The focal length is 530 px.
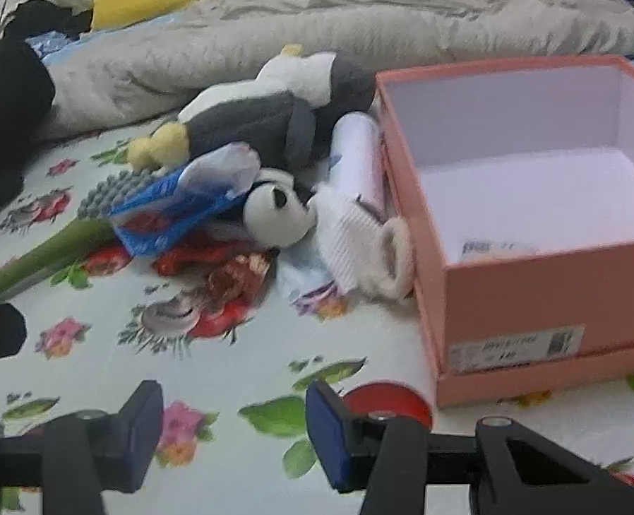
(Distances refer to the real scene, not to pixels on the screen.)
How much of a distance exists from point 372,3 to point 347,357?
0.818 m

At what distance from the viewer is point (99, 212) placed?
0.550 meters

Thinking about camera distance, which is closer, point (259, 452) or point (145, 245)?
point (259, 452)

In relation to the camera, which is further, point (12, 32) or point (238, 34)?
point (12, 32)

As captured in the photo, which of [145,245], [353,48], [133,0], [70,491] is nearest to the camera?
[70,491]

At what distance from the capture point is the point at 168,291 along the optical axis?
48.8cm

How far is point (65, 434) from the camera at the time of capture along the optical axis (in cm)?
7.9

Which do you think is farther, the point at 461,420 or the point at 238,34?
the point at 238,34

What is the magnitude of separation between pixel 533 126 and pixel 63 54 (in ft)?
4.779

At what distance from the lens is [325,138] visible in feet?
2.078

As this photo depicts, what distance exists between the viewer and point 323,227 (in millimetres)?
454

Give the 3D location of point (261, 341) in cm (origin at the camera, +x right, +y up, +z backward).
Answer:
(-4.4, -6.8, -41.8)

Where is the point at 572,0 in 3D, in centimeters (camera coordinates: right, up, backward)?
(54.7, 52.1, -89.8)

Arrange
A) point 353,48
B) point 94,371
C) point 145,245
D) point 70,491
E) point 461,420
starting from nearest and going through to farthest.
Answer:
point 70,491 → point 461,420 → point 94,371 → point 145,245 → point 353,48

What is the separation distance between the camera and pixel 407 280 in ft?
1.321

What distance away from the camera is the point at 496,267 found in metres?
0.272

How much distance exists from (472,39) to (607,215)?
42.5cm

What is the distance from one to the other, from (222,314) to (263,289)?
0.044m

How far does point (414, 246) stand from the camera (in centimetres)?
39.6

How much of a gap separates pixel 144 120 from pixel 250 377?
24.21 inches

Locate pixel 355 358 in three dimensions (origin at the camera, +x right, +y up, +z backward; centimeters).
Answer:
(3.0, -7.5, -39.1)

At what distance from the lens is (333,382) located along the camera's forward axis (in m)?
0.374

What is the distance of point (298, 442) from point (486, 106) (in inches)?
16.52
